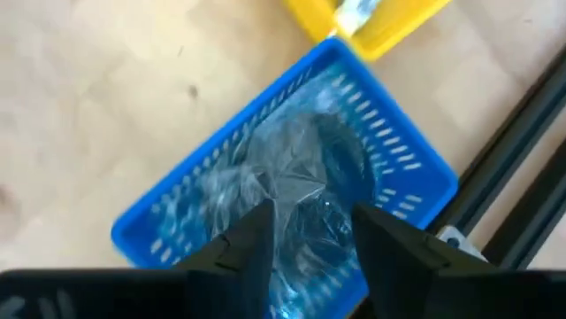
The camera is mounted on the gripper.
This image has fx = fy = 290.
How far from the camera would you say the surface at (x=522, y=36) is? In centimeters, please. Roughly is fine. 26 cm
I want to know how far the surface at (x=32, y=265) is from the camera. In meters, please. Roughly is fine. 0.18 m
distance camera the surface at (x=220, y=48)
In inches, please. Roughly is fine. 8 in
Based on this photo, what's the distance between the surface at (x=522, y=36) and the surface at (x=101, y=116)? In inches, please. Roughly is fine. 14 in
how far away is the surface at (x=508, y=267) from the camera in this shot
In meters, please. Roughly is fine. 0.23 m
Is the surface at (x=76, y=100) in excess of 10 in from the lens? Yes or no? No
